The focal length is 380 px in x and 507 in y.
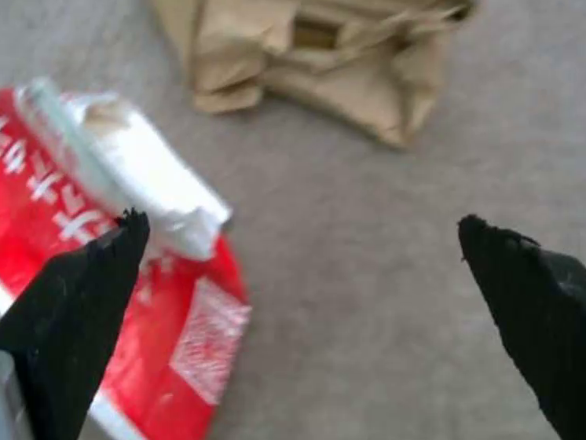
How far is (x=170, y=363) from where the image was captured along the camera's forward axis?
16.1 centimetres

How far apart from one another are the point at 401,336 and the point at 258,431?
7.9cm

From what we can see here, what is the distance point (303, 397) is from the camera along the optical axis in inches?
7.17

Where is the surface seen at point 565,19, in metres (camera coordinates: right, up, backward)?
(0.180, 0.099, -0.261)

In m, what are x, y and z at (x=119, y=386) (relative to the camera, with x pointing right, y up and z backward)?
(-0.073, -0.053, -0.157)

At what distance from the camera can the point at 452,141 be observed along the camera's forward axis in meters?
0.226

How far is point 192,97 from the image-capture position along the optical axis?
0.210 meters

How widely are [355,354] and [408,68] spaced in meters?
0.115

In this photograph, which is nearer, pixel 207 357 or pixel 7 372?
pixel 7 372

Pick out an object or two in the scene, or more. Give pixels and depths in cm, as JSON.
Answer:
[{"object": "crumpled tan paper", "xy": [314, 38], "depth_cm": 19.9}, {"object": "packet", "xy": [0, 172], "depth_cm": 16.7}]

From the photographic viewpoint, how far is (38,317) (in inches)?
2.71

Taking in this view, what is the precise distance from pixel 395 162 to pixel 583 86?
0.135 meters

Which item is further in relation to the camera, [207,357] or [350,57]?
[350,57]

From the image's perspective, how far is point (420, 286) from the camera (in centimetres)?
20.3

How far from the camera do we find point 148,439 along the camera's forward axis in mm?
156

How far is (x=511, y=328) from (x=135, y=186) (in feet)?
0.410

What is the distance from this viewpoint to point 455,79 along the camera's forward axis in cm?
23.7
